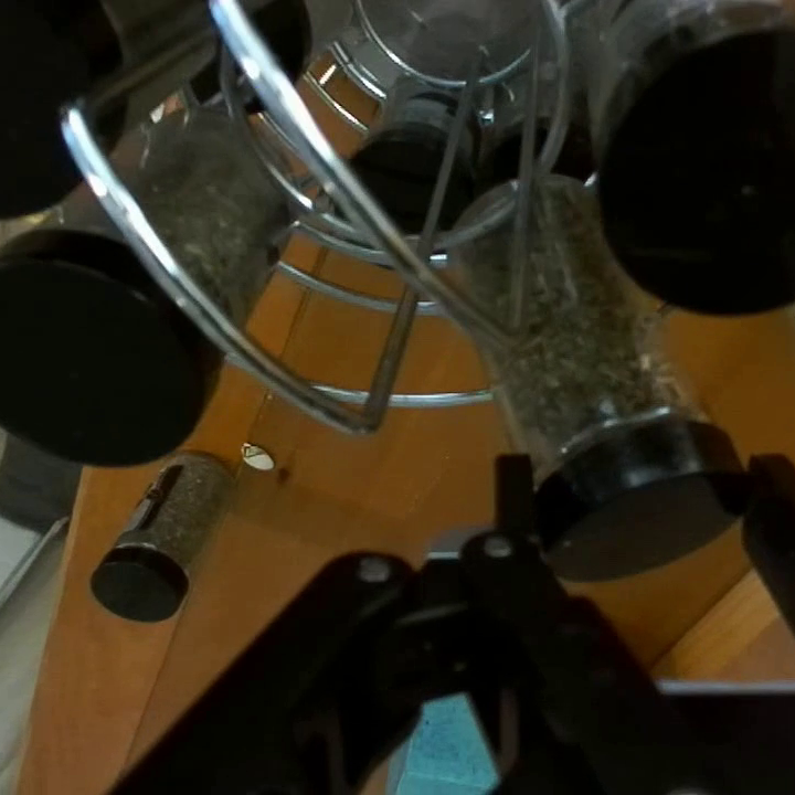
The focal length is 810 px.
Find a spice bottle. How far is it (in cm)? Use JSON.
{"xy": [745, 114], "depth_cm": 11.4}
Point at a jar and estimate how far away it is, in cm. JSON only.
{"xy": [608, 426], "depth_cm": 15.7}
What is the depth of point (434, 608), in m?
0.118
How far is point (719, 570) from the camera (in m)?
0.504
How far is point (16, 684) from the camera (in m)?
1.372
